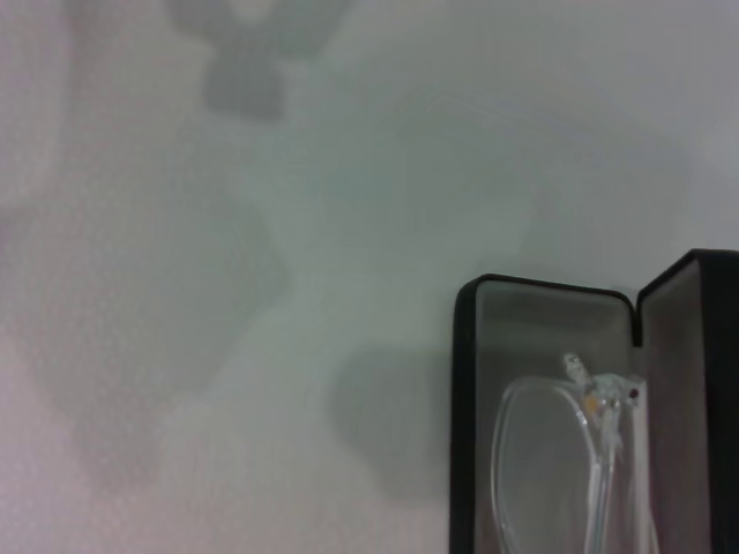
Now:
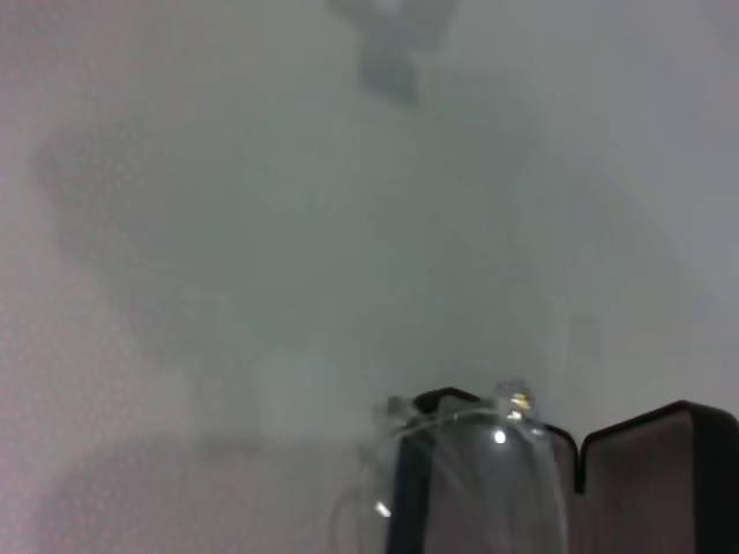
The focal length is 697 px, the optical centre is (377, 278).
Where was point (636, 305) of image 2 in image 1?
[710, 149]
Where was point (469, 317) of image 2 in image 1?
[511, 204]
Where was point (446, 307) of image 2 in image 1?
[485, 200]
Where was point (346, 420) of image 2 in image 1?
[399, 319]
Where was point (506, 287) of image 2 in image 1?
[549, 166]
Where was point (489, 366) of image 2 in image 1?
[538, 245]
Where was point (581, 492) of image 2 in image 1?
[639, 345]
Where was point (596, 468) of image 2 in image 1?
[647, 322]
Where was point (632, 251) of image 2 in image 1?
[699, 93]
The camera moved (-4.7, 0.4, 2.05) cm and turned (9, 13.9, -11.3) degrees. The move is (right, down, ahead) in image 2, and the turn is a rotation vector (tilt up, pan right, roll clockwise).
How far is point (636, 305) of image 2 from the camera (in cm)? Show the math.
In image 1: (710, 149)
Lens distortion: small
Without the rotation = (710, 149) rotated by (-9, -13.9, 11.3) degrees = (526, 311)
Shift in x = 526 − 636 = -110 px
Pixels from centre = 526 − 377 = 149 px
Depth = (focal length × move right − pixels from centre × move ahead) ÷ shift = (697 × (-4.7) − 149 × 2.05) ÷ (-110) = (-3275.9 − 305.45) ÷ (-110) = -3581.35 ÷ (-110) = 32.6 cm
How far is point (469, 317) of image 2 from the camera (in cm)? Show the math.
In image 1: (511, 204)
Lens distortion: small
Without the rotation = (511, 204) rotated by (-9, -13.9, 11.3) degrees = (342, 325)
Shift in x = 342 − 469 = -127 px
Pixels from centre = 342 − 377 = -35 px
Depth = (focal length × move right − pixels from centre × move ahead) ÷ shift = (697 × (-4.7) − (-35) × 2.05) ÷ (-127) = (-3275.9 − (-71.75)) ÷ (-127) = -3204.15 ÷ (-127) = 25.2 cm
